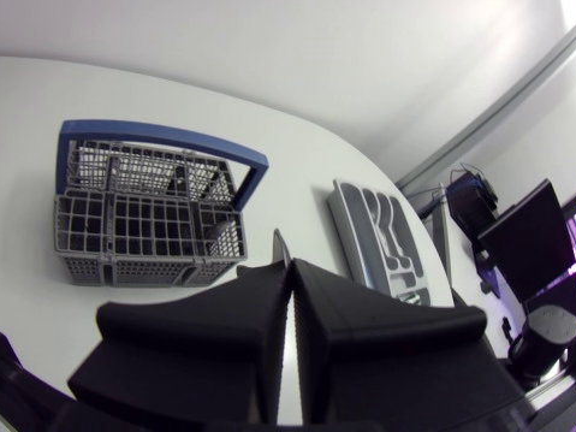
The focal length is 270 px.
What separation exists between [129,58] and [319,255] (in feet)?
2.055

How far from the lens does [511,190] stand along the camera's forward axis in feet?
5.303

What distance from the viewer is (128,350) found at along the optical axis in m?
0.039

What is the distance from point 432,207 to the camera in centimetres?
139.2

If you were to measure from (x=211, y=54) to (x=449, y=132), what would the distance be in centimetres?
117.9

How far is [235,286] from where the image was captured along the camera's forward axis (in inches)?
2.81

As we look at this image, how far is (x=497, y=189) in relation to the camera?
1.728 meters

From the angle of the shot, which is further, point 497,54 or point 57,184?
point 497,54

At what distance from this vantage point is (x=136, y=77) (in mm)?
498

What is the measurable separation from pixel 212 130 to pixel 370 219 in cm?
42.3

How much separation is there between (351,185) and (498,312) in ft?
3.994

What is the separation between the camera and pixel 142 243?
0.818 feet

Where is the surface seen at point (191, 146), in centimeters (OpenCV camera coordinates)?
(-8.3, -5.9, 21.9)

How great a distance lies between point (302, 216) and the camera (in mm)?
586

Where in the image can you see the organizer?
(381,240)

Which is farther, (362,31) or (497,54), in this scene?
(497,54)

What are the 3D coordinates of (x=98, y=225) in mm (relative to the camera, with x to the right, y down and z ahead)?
(-189, 13, 225)

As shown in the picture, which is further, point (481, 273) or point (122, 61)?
point (481, 273)
